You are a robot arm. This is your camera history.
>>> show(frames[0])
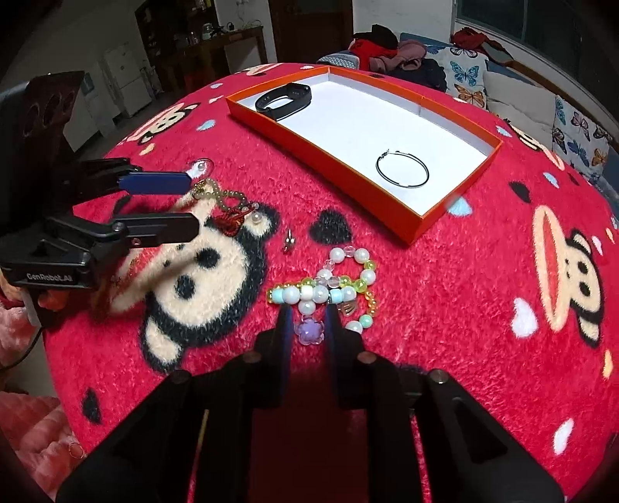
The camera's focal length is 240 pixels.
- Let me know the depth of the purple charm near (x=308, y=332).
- About 4.9 inches
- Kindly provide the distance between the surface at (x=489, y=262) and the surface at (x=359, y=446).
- About 6.0 inches
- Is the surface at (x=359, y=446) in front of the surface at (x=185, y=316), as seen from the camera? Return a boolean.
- True
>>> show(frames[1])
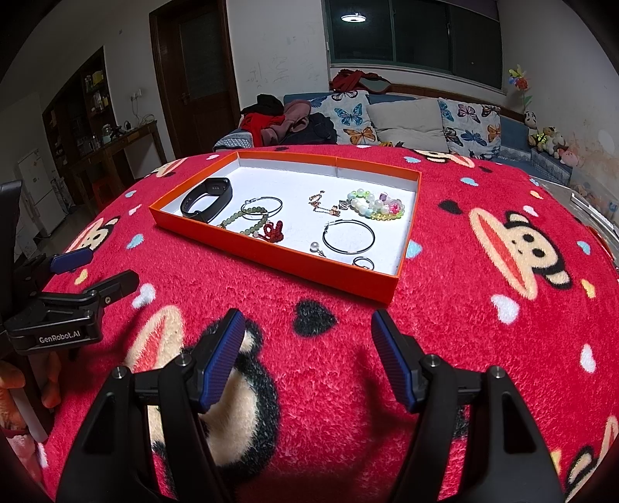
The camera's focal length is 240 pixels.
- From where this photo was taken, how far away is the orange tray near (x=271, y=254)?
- About 7.2 inches
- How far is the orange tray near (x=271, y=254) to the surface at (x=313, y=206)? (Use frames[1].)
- About 4.0 inches
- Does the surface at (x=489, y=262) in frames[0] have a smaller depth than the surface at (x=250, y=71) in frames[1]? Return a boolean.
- True
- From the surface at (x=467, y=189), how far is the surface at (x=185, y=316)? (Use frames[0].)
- About 9.9 inches
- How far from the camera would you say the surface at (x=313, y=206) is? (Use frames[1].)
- About 10.4 inches
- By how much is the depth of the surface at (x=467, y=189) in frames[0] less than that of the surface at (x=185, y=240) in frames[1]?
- 2.2 inches
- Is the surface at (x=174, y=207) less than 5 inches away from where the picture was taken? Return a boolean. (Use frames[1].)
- False
